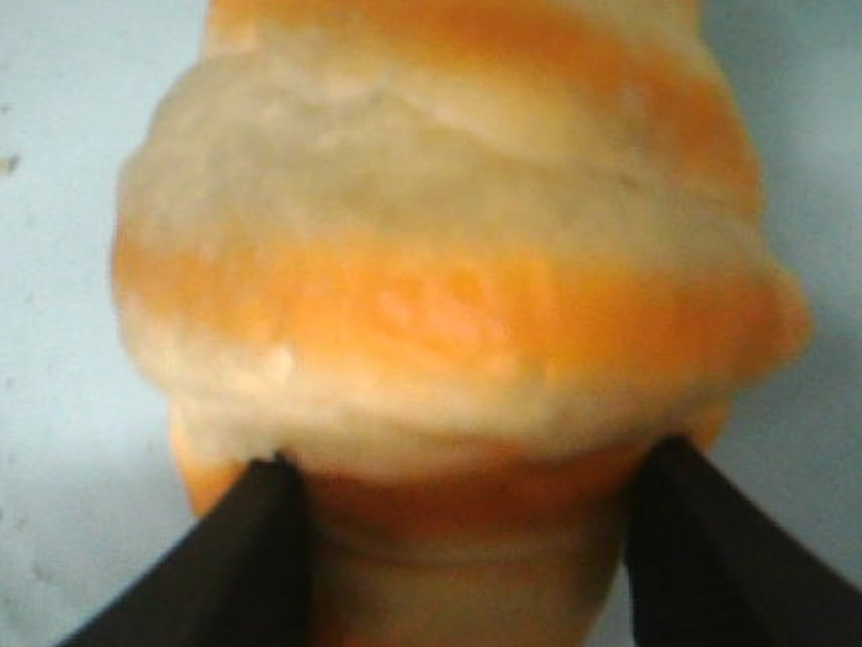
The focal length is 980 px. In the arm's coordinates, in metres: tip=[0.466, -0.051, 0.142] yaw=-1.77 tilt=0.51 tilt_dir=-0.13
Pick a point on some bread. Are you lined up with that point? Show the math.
Bread: pixel (445, 256)
Spot straight below the gripper: (479, 521)
Error right in the image ≈ -0.001 m
Error up in the image ≈ 0.027 m
Image right, in the arm's axes = (cos(yaw), sin(yaw)) = (cos(-1.77), sin(-1.77)) = (-0.198, -0.980)
Image up, in the arm's axes = (-sin(yaw), cos(yaw)) = (0.980, -0.198)
Move = error right × image right + error up × image up = -0.001 × (-0.198, -0.980) + 0.027 × (0.980, -0.198) = (0.027, -0.004) m
New position = tip + move = (0.466, -0.051) + (0.027, -0.004) = (0.493, -0.055) m
Length of the move = √(0.027² + (-0.004)²) = 0.027 m
Lined up (within 0.02 m)? 0.027 ≥ 0.02, so no
